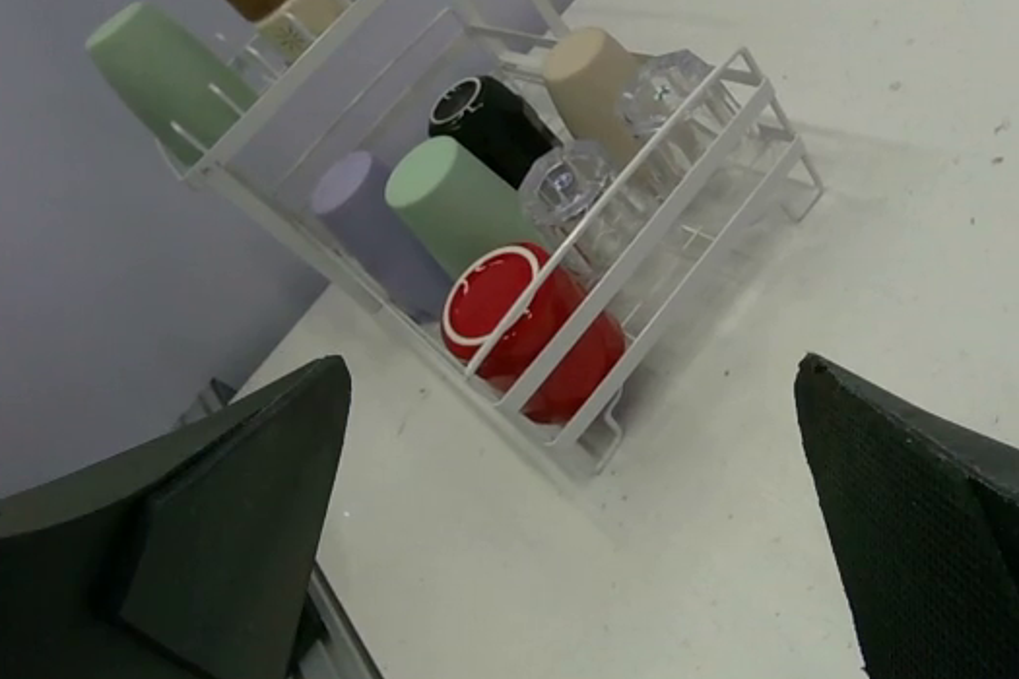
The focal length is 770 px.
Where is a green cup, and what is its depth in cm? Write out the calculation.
Position in the image: (144, 53)
Edges: (131, 109), (200, 41)
Size in pixels = sqrt((200 - 131)**2 + (109 - 41)**2) = 97 px
True size ~ 6.8 cm
Distance = focal length * true size / size in pixels = 770 * 6.8 / 97 = 54.0 cm
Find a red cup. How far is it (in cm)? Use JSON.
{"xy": [493, 282], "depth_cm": 45.8}
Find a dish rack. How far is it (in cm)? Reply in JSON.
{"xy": [726, 189], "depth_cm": 56.7}
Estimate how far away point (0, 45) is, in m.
0.641
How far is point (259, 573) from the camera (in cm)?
10.4
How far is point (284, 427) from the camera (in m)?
0.113
